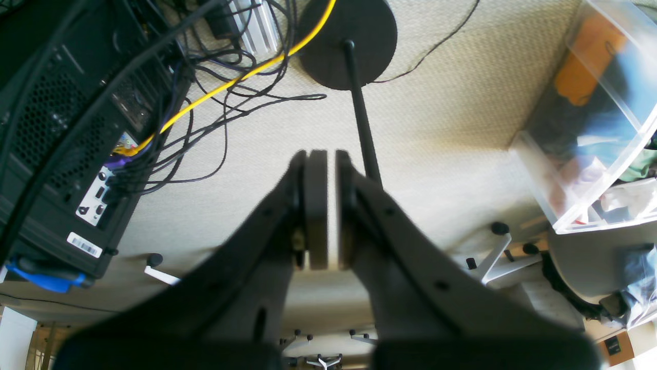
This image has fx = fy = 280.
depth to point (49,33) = 324 mm
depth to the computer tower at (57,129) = 333 mm
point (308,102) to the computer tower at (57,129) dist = 523 mm
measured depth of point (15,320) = 2825 mm
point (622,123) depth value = 565 mm
